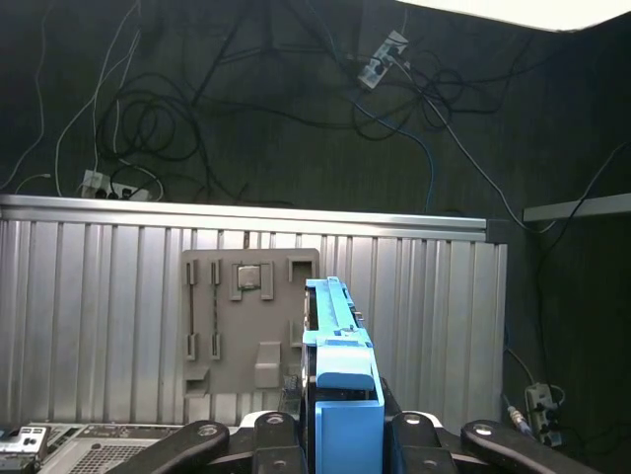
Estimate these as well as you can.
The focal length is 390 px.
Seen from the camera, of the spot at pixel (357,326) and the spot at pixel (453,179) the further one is the spot at pixel (453,179).
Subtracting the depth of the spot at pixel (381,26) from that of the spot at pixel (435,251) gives -0.8 metres.
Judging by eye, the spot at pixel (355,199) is 1.5 metres from the camera.
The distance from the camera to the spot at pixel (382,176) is 1.5 metres.
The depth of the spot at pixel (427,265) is 0.6 metres.
